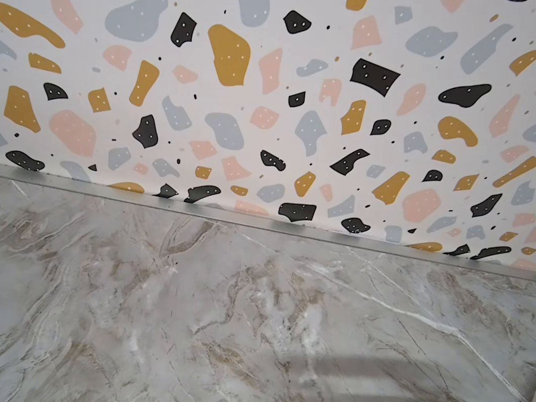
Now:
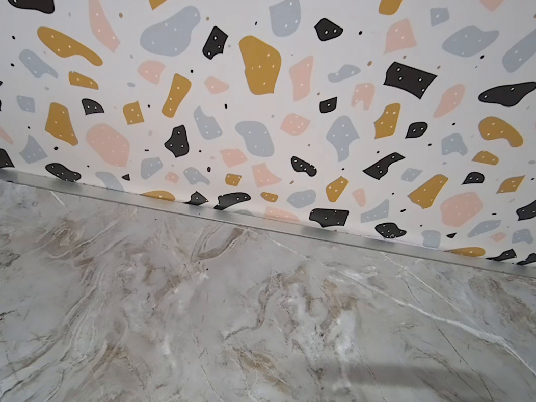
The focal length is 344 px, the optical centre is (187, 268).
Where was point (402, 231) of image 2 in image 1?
[366, 226]
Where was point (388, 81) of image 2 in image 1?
[354, 78]
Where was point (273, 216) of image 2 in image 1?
[243, 210]
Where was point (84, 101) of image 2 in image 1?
[46, 85]
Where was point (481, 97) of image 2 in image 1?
[441, 97]
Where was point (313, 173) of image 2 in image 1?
[282, 167]
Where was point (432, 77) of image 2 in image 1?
[396, 75]
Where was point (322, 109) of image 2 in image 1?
[291, 103]
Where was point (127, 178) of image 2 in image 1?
[93, 168]
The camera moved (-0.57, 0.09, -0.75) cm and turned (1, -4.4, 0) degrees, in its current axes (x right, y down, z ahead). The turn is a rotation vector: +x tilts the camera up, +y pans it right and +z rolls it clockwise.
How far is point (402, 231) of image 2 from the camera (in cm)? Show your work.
Same point in image 1: (366, 226)
Lens distortion: small
Without the rotation = (366, 226) rotated by (-1, 4.4, 0) degrees = (401, 230)
Shift in x = 401 - 402 = -1 px, too small to triangulate
Depth by eye: about 52.8 cm
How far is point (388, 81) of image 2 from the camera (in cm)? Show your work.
Same point in image 1: (354, 78)
Lens distortion: small, but non-square pixels can throw off triangulation
Depth by eye: about 36.9 cm
